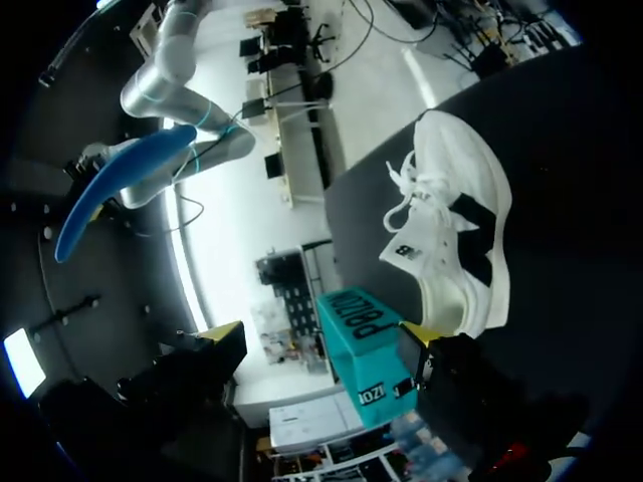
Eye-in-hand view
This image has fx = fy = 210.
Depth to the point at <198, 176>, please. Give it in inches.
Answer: 110.6 inches from the camera.
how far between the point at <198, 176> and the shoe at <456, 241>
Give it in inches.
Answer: About 139.0 inches.
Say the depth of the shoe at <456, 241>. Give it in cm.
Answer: About 17.3 centimetres.
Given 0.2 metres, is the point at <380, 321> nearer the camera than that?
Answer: no
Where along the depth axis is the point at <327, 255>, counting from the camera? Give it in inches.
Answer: That's 131.2 inches.
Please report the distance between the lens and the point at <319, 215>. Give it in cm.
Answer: It's 322.0 centimetres away.
